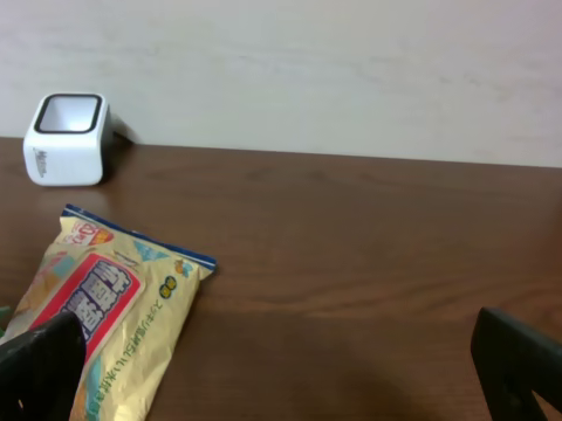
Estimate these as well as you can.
How far does the camera sit from the spot at pixel <237, 62> in m?
It's roughly 0.542 m from the lens.
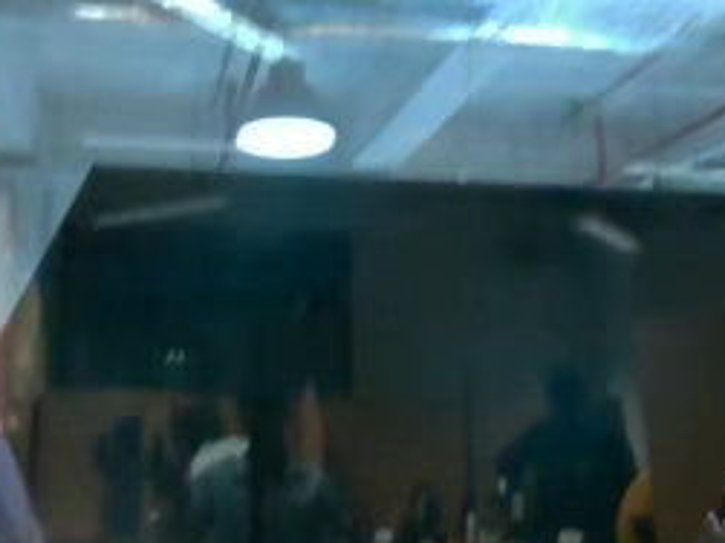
How far does the camera sit from the spot at pixel <93, 70> in m?
It's roughly 0.978 m from the lens.
